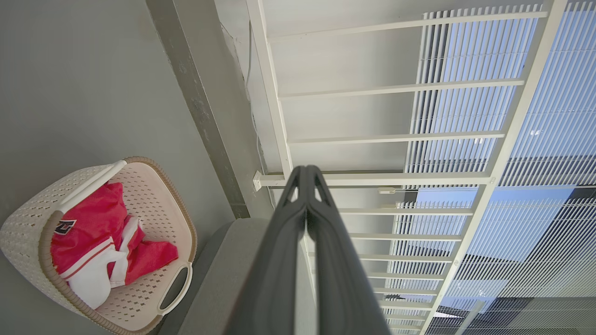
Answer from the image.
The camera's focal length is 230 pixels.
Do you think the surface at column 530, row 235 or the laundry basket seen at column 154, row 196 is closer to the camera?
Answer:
I'd say the laundry basket seen at column 154, row 196.
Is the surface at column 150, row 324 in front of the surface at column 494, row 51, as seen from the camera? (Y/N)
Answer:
Y
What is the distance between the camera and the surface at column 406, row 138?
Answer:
84cm or so.
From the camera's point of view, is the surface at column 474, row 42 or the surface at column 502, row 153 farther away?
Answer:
I'd go with the surface at column 502, row 153.
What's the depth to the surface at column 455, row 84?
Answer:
Close to 72cm.
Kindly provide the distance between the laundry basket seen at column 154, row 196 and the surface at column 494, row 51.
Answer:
I get 102cm.
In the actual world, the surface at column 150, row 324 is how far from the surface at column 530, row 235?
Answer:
Around 164cm.
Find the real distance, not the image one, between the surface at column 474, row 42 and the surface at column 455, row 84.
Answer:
I'd say 13cm.
